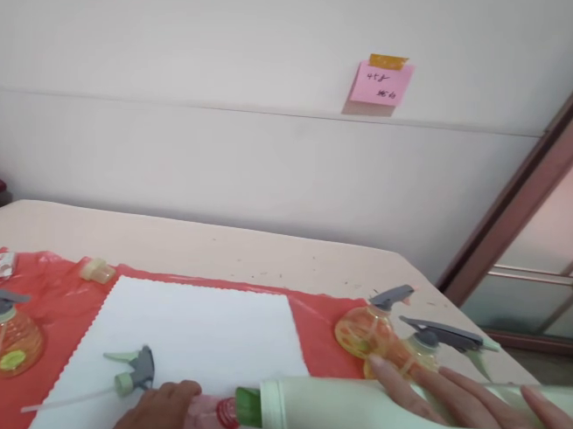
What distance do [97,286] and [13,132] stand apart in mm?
774

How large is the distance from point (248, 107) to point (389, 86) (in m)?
0.371

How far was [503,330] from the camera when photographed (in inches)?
60.05

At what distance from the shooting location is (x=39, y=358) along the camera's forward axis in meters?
0.372

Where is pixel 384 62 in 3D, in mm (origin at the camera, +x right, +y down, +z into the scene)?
(244, -528, 768)

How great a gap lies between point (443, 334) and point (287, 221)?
1.754 feet

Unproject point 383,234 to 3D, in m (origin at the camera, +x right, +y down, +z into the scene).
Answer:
(0.275, 0.071, 1.050)

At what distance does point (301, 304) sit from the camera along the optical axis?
0.684 metres

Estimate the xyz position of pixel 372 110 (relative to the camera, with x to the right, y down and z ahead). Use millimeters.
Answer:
(226, -390, 841)

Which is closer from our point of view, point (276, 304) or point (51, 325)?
point (51, 325)

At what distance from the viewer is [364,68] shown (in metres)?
0.763

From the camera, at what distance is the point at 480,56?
0.851m

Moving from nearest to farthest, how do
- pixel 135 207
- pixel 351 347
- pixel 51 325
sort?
pixel 51 325, pixel 351 347, pixel 135 207

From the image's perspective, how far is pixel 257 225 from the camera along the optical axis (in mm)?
957

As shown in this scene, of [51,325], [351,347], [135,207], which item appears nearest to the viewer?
[51,325]

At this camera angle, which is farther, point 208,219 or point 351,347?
point 208,219

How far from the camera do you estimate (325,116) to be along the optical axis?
0.831m

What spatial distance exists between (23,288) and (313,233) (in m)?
0.813

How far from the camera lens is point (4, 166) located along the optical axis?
2.314 feet

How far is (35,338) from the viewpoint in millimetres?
349

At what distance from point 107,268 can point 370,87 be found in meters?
0.895

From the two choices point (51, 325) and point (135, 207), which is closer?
point (51, 325)

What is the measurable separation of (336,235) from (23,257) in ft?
2.929
